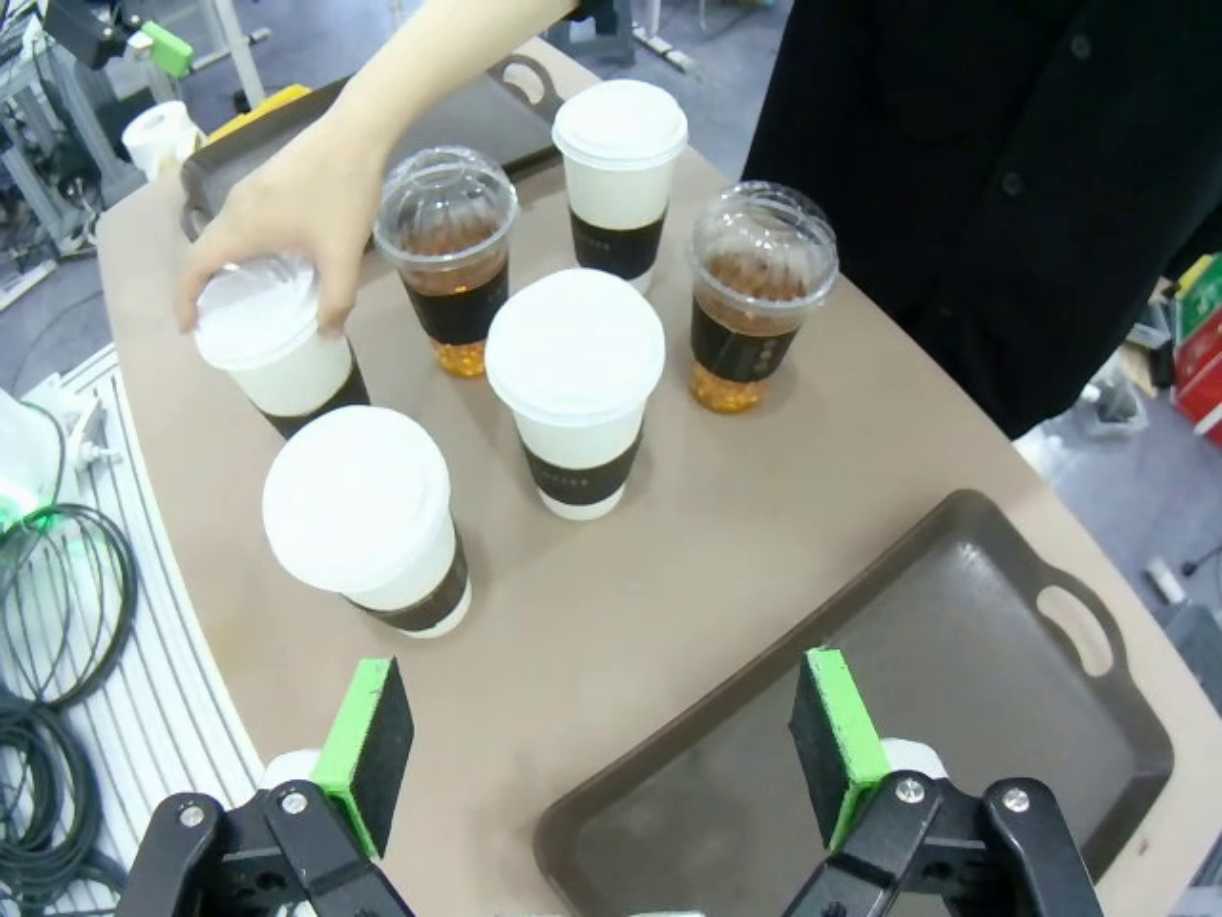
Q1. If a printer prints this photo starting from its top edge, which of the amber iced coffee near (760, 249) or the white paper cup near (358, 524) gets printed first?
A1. the amber iced coffee

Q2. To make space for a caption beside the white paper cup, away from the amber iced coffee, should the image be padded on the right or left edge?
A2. left

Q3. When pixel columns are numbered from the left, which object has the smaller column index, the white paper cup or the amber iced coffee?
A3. the white paper cup

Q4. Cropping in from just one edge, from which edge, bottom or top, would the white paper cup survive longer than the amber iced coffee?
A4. top

